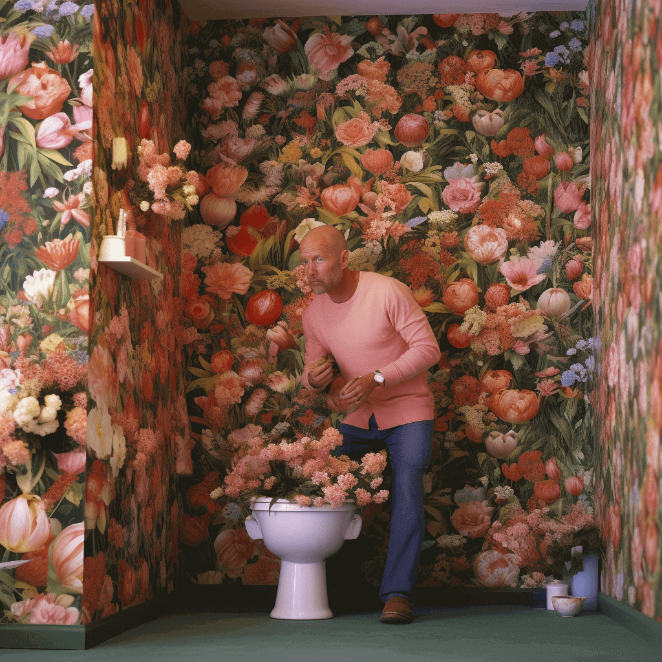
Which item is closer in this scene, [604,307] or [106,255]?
[106,255]

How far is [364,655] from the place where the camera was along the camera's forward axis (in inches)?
90.0

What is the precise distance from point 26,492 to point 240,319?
1.45 m

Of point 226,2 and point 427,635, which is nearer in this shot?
point 427,635

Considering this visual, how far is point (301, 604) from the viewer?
2904 millimetres

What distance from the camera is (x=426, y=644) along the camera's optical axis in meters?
2.44

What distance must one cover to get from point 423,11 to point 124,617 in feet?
9.75

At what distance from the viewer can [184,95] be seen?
3.66m

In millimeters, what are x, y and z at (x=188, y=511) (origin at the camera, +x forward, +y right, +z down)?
(3494, -664, 841)

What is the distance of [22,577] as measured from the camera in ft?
7.64

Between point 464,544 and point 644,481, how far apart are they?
104 centimetres

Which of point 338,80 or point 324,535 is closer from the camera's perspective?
point 324,535

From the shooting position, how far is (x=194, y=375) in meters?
3.56

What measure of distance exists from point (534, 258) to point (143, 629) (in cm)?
230

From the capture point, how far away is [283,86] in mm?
3670

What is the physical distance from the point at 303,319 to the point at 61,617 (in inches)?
60.7

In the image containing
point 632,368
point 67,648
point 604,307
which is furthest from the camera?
point 604,307

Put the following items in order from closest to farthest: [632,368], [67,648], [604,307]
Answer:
[67,648] < [632,368] < [604,307]

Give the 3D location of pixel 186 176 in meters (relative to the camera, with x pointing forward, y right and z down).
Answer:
(2.79, -0.54, -0.57)

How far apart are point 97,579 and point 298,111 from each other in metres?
2.32

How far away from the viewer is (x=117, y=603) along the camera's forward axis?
2.62 m

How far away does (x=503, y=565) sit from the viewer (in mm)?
3357

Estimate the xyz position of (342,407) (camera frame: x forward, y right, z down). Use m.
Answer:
(3.48, 0.05, 0.36)
